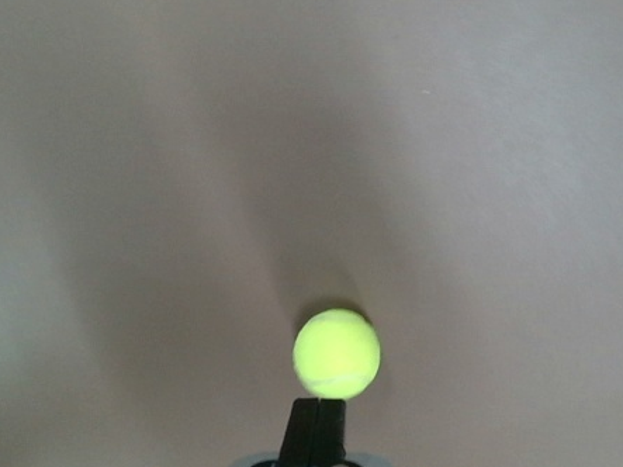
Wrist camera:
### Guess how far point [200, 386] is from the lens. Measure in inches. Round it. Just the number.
18

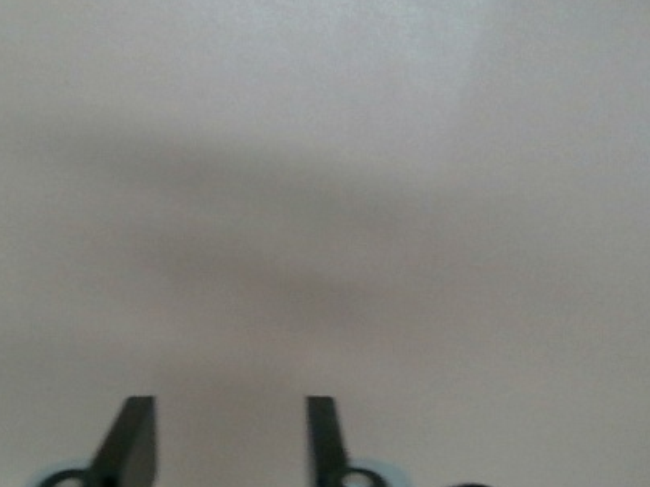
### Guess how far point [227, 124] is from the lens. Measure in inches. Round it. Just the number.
19

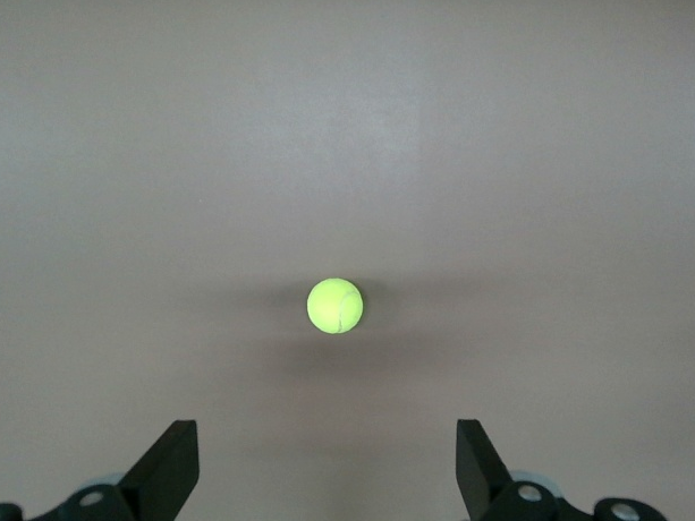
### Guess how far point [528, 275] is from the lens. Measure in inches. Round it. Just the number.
20

